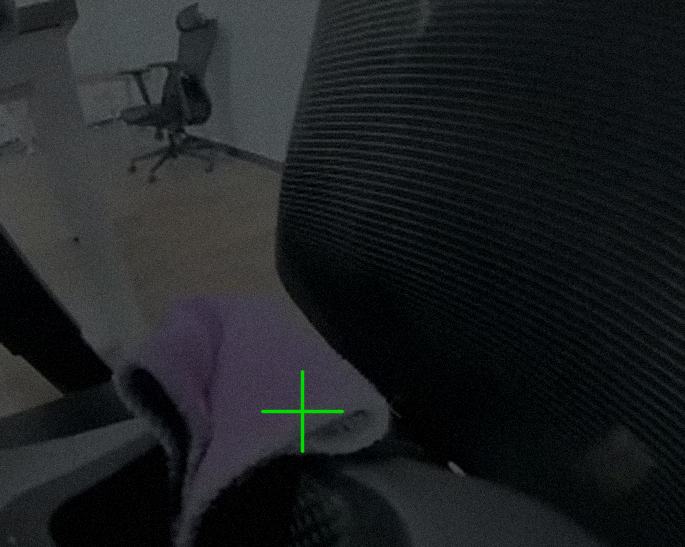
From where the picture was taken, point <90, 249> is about 34.7 centimetres away.
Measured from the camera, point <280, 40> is 151.0 centimetres away.
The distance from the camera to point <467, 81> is 13.0 centimetres.
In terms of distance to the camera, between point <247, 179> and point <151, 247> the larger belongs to point <247, 179>.
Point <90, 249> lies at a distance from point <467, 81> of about 44.2 centimetres.
